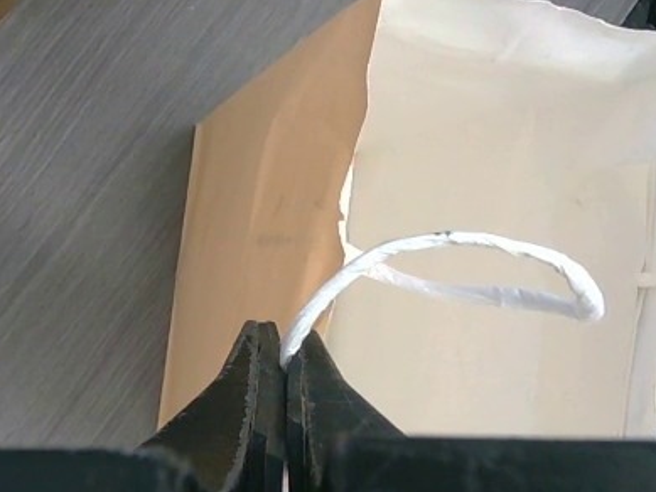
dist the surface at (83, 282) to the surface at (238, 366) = 31.2 centimeters
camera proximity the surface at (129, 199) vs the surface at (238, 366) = The surface at (238, 366)
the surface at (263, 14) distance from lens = 42.7 centimeters
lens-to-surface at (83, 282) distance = 39.4 centimeters
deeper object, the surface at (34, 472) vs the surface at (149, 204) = The surface at (149, 204)
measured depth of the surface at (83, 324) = 39.5 centimeters
